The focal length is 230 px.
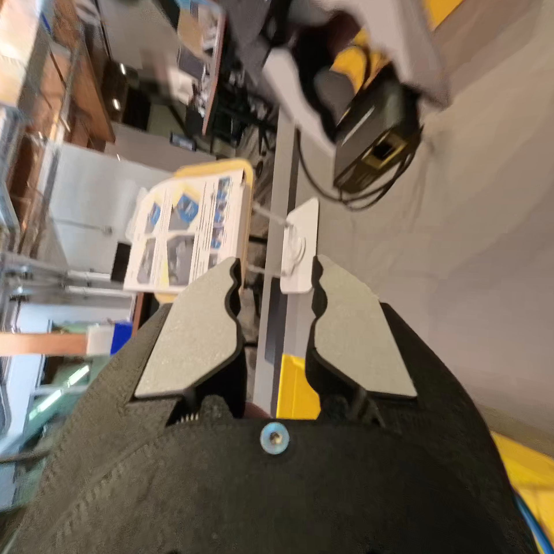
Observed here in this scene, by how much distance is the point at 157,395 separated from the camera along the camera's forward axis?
0.200 feet

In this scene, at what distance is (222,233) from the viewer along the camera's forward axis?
50.6cm

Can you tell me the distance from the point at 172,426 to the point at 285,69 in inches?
8.04

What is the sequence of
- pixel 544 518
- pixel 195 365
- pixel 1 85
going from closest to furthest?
pixel 195 365, pixel 544 518, pixel 1 85

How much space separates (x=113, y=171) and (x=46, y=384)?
3.640 m

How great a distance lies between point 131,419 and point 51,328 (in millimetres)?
4457

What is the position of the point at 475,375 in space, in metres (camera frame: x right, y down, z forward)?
(0.199, 0.099, 0.234)

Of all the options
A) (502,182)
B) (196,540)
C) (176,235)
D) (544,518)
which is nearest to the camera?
(196,540)

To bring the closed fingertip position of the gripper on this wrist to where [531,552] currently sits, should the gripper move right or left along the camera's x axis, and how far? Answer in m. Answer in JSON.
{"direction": "right", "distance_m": 0.042}

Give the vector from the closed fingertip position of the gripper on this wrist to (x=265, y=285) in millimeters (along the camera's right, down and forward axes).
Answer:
(-37, 39, 629)

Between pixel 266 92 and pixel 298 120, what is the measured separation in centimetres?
3.4

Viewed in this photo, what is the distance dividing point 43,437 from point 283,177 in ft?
18.357

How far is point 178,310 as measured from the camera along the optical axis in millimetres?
88

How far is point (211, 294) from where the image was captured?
0.095 meters

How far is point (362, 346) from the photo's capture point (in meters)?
0.073

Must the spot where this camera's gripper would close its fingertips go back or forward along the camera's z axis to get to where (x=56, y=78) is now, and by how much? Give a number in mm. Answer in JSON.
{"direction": "forward", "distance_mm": 3632}

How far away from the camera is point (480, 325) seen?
0.235 m

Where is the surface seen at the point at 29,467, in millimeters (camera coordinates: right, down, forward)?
(-3534, 2721, 3324)

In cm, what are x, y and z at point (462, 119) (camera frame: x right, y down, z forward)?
(22.0, -18.5, 27.4)

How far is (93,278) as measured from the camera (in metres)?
3.782

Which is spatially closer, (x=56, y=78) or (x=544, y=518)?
(x=544, y=518)

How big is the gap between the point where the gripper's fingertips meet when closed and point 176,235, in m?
0.481

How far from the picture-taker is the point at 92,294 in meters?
3.845

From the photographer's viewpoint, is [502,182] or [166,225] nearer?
[502,182]

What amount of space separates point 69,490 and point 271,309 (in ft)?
2.174

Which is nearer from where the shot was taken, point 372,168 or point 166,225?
point 372,168

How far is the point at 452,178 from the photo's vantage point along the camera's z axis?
278 mm
